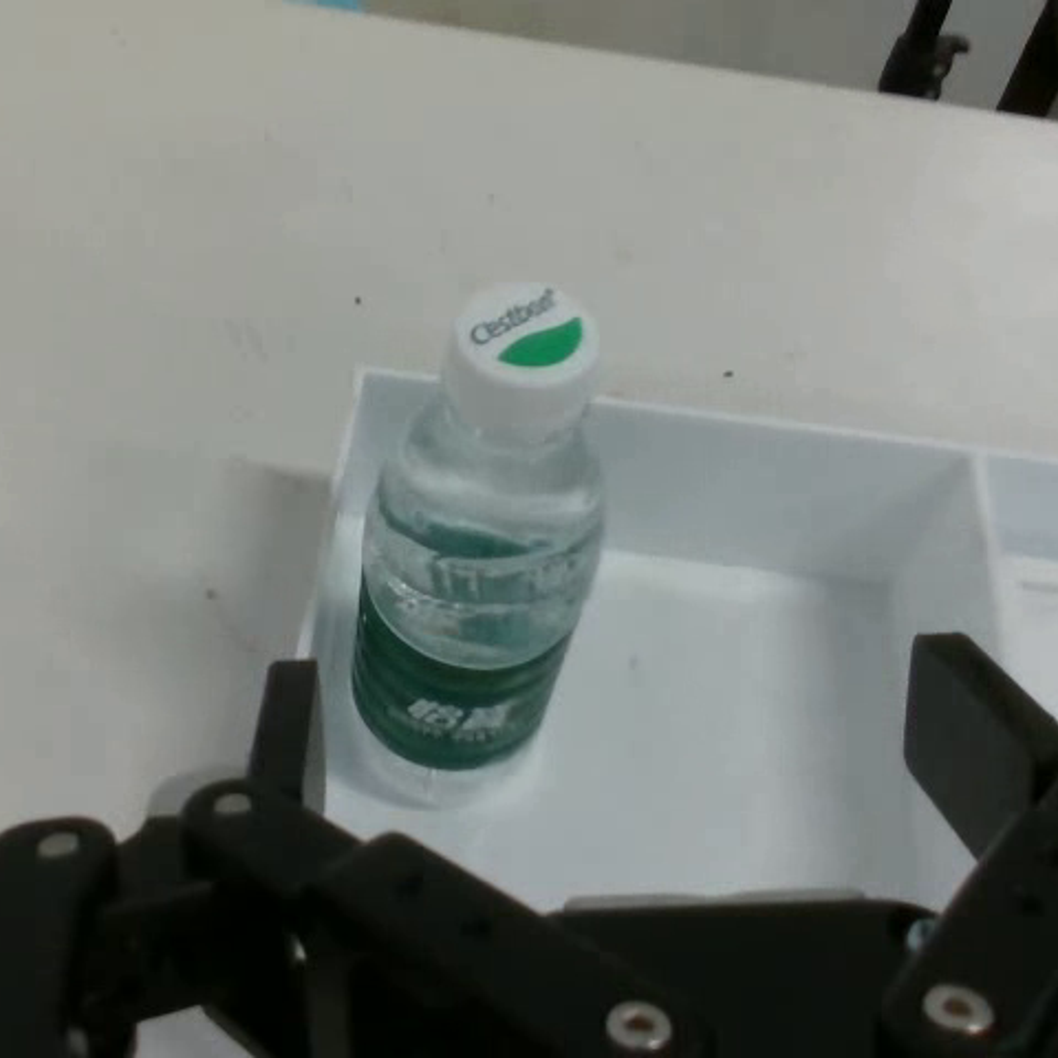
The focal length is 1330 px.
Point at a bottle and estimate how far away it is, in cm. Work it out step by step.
Location: (483, 527)
Edges: (370, 504), (590, 582)
Apparent span = √((590 − 370)² + (582 − 504)²) = 233 px
True span ≈ 5.5 cm
Depth = focal length × true span / apparent span = 1330 × 5.5 / 233 = 31.4 cm
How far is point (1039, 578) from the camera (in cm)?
43.2
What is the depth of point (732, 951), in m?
0.111
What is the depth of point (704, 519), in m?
0.426
